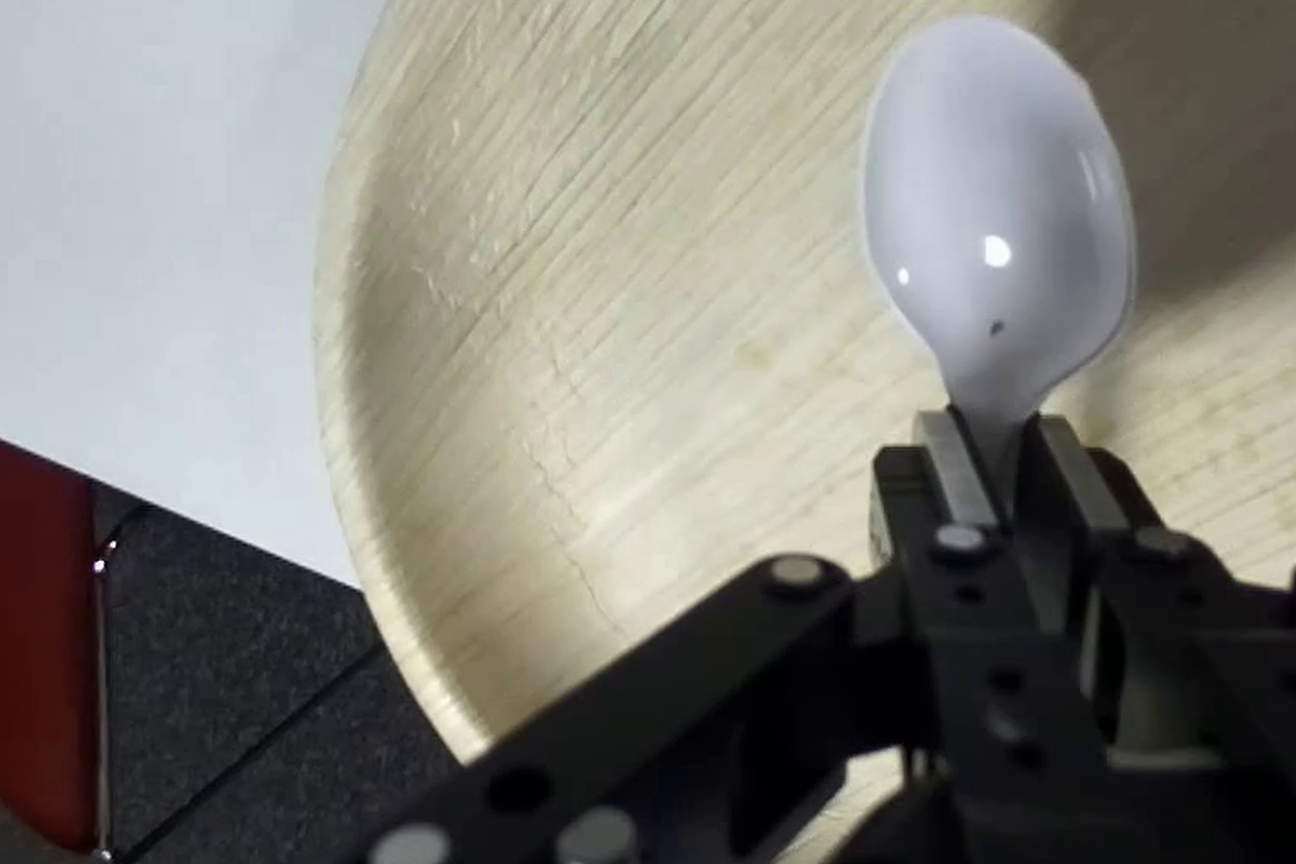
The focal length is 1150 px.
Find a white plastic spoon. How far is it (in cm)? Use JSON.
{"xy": [995, 193], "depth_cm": 16.4}
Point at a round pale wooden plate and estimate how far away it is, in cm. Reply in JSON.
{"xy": [501, 255], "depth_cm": 23.4}
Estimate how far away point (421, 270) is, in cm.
23.2
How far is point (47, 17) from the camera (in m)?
0.253
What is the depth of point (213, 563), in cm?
140.2
